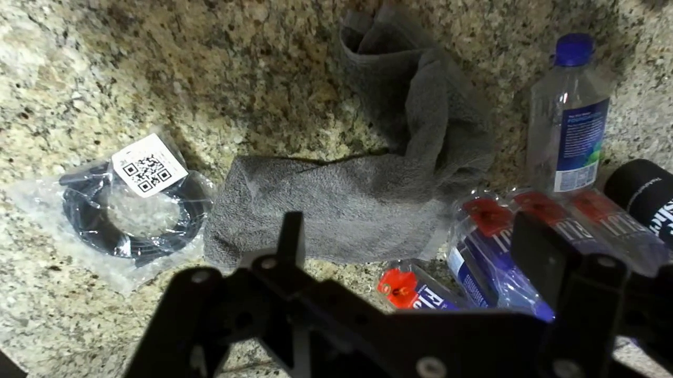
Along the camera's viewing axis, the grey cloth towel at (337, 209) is 34.9 cm out.
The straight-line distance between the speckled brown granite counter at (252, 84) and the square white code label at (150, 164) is 12.3 cm.
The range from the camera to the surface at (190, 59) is 35.2 cm.
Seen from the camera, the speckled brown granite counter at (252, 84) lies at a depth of 37.5 cm.
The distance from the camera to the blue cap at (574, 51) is 40.2 cm.
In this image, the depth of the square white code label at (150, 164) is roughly 36.6 cm.
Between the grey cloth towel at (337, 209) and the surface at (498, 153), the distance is 24.6 cm.
